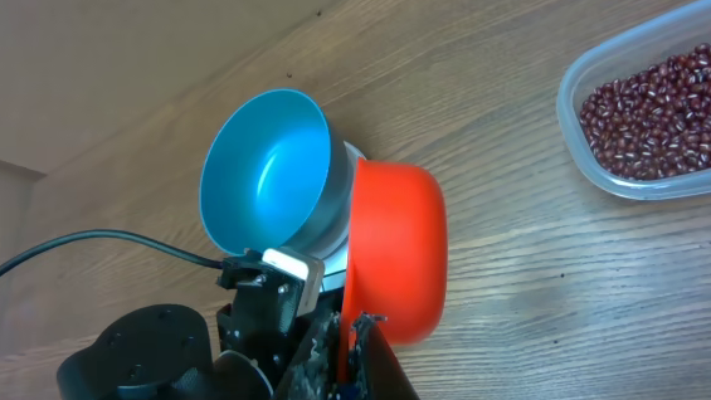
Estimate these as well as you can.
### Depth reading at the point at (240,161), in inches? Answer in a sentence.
The point at (240,161) sits 17.8 inches from the camera.

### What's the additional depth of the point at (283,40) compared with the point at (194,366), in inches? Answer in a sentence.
The difference in camera distance, the point at (283,40) minus the point at (194,366), is 15.0 inches.

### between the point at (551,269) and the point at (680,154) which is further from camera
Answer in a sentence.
In this photo, of the point at (551,269) and the point at (680,154), the more distant one is the point at (551,269).

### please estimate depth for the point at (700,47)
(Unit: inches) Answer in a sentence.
The range from the camera to the point at (700,47) is 11.1 inches.

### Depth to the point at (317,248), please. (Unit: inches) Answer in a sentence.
The distance from the camera to the point at (317,248) is 15.8 inches.

